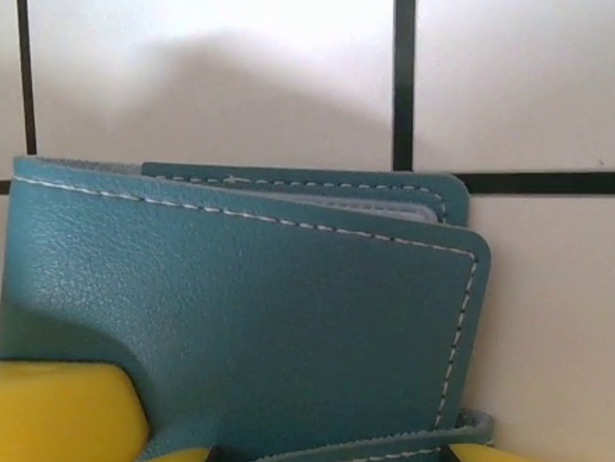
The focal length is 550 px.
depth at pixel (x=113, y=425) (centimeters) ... 8.5
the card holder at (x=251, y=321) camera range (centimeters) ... 8.7
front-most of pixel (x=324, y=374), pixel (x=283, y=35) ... pixel (x=324, y=374)
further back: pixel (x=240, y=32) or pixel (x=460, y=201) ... pixel (x=240, y=32)
